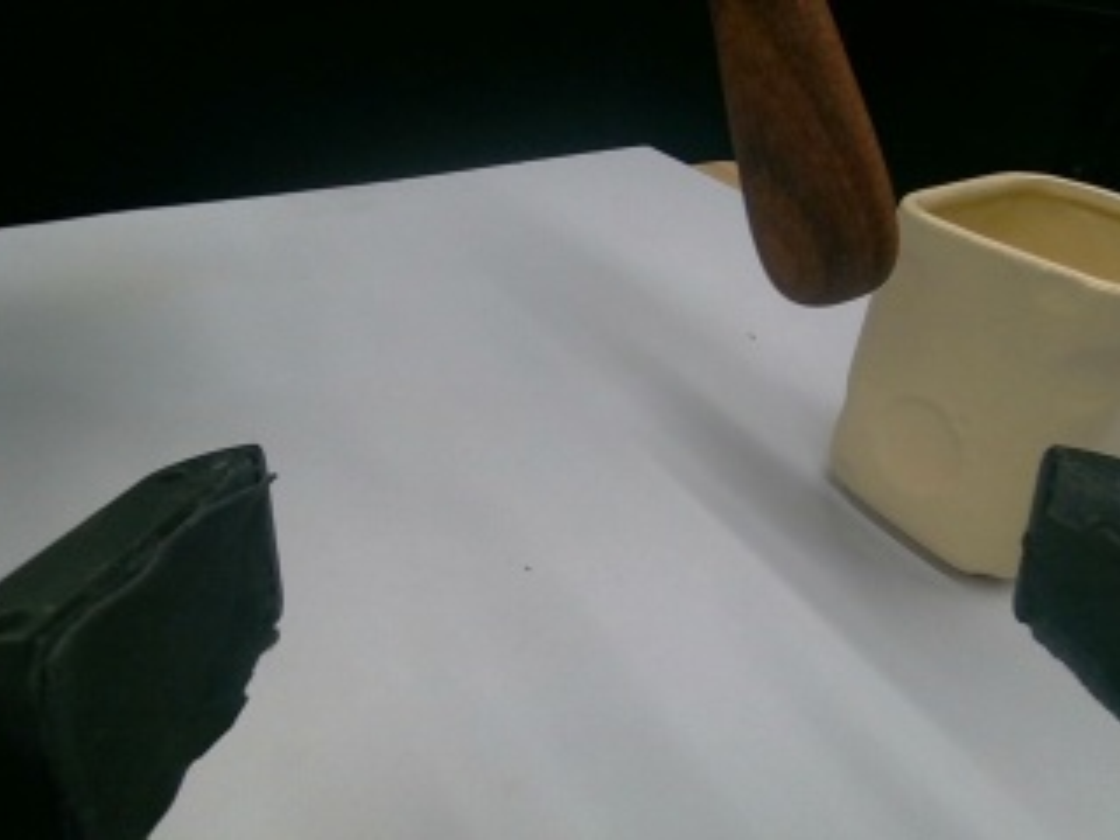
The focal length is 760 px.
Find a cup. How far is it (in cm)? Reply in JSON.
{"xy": [1058, 302], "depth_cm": 19.5}
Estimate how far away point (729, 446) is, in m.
0.310
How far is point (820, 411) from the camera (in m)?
0.336
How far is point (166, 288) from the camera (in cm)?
39.5
